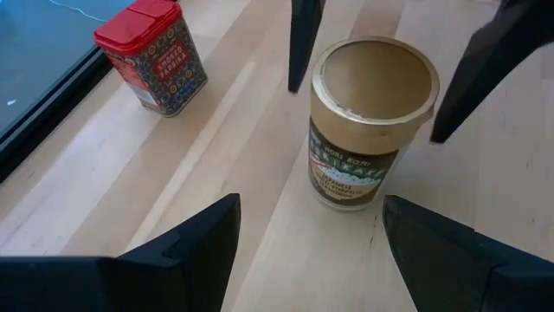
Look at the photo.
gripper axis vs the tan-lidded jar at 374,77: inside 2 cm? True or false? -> False.
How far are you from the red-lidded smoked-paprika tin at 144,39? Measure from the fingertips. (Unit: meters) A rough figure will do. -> 0.19 m.
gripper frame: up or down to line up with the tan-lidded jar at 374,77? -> Up.
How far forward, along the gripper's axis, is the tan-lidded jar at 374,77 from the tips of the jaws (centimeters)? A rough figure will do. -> 4 cm.
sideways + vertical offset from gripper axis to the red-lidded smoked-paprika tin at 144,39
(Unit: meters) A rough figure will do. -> Left: 0.11 m, up: 0.07 m.
